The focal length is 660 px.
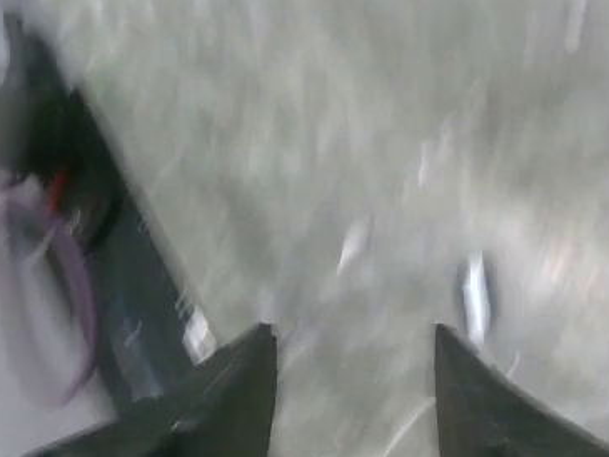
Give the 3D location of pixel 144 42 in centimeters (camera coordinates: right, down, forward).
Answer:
(-10.5, -12.3, 45.3)

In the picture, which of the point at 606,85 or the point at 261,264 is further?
the point at 261,264

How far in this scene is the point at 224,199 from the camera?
1.266 ft

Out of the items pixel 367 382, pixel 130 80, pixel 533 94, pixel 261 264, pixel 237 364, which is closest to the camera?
pixel 237 364

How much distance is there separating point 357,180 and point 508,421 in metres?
0.235

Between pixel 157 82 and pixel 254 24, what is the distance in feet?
0.309

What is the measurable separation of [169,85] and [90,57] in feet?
0.345

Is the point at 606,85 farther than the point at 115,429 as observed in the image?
Yes

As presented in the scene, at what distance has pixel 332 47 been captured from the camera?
33.3cm

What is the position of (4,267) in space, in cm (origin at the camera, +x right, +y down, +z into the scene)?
(-25.0, 3.4, 57.8)

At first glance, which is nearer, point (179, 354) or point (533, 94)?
point (533, 94)

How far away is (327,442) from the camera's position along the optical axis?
1.050ft

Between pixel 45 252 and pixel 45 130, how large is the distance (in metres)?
0.097

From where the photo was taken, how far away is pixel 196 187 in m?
0.405

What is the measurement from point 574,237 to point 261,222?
0.176m

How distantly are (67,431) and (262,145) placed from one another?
0.275 meters

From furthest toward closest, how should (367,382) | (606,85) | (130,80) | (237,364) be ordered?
(130,80) > (367,382) > (606,85) > (237,364)

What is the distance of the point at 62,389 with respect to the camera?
1.636ft

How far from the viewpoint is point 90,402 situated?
1.541 feet

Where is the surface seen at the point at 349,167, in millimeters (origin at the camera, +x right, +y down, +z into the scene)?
(22, -29, 321)

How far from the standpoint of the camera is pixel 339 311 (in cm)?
32.0

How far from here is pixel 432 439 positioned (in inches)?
10.94

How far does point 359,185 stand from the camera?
316mm
